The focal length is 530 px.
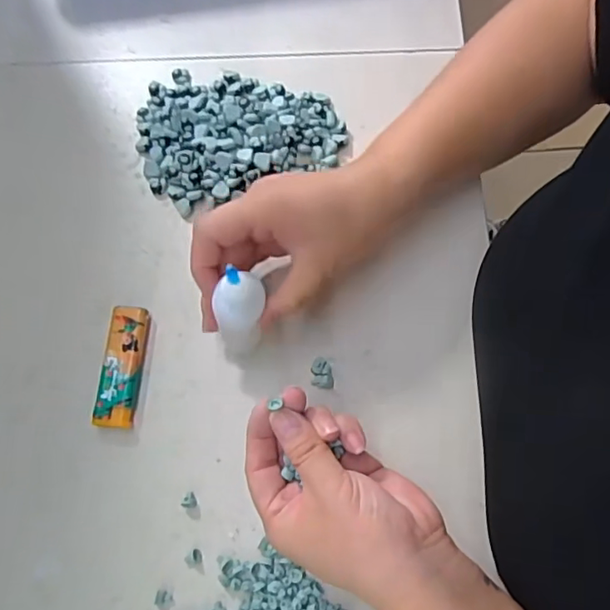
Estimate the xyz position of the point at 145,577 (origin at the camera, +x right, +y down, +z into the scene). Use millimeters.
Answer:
(-96, 167, 321)

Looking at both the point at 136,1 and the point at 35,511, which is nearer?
the point at 35,511

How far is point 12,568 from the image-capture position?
334 mm

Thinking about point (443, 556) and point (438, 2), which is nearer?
point (443, 556)

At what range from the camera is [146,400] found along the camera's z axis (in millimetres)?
359

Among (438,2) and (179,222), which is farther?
(438,2)

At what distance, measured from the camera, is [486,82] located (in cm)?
33.8

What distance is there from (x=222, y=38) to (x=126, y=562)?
389mm

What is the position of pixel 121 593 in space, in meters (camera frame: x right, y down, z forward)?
(-0.110, 0.176, 0.319)

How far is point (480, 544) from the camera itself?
0.952 feet

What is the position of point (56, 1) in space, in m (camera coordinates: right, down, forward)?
(-0.188, -0.230, 0.485)

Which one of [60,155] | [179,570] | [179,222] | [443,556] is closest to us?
[443,556]

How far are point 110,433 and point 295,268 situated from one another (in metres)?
0.16

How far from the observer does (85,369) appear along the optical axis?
368 mm

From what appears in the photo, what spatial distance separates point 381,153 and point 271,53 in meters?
0.17

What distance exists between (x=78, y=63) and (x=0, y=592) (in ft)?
1.24

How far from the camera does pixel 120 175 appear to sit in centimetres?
42.8

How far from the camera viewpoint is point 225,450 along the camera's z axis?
34.4 centimetres

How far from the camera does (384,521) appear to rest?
240 millimetres

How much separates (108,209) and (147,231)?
0.04 m

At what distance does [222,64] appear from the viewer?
448 mm

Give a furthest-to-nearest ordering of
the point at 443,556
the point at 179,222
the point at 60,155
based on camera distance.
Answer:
1. the point at 60,155
2. the point at 179,222
3. the point at 443,556

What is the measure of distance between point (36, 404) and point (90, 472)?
58 mm
